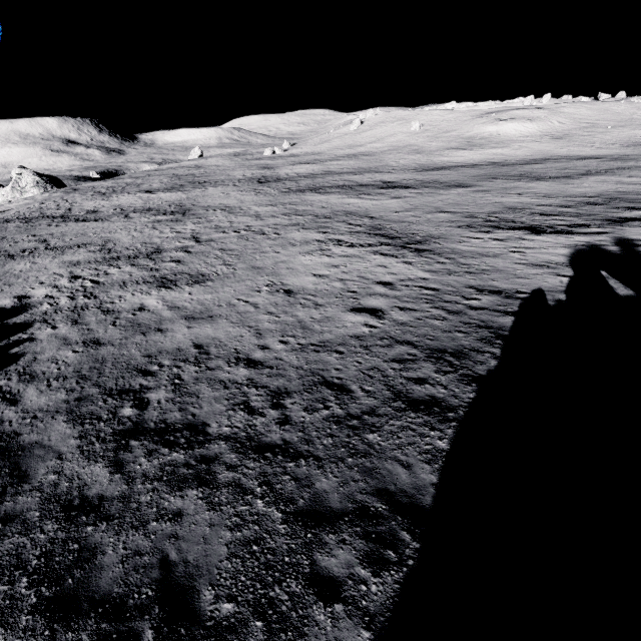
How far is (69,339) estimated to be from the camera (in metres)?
14.0

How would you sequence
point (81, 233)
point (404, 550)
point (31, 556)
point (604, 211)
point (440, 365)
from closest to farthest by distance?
point (404, 550) → point (31, 556) → point (440, 365) → point (604, 211) → point (81, 233)

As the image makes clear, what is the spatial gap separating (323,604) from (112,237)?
108ft

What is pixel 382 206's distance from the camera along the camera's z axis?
104 ft

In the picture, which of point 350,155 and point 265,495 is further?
point 350,155

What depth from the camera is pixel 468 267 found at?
677 inches

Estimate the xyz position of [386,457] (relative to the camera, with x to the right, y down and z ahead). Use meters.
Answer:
(1.45, 3.02, 7.09)

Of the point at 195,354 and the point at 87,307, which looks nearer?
the point at 195,354

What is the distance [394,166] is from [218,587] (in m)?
64.9

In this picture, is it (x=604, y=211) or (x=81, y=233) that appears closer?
(x=604, y=211)

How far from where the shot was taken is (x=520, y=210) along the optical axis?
87.7ft

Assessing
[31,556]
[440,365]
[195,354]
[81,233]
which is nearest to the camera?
[31,556]

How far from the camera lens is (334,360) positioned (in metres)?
10.9

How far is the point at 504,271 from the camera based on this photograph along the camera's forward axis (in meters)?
16.3

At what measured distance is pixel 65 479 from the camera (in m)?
7.63

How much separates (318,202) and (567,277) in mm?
26491

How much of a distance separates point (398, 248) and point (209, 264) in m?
12.3

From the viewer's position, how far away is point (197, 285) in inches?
712

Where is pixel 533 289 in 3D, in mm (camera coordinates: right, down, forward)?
(9468, -1359, 14258)

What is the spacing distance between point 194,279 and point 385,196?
25.4 metres

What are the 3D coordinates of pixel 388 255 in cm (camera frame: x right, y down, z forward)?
(421, -402, 1994)

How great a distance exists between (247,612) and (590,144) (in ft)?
278

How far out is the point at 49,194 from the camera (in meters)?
61.3
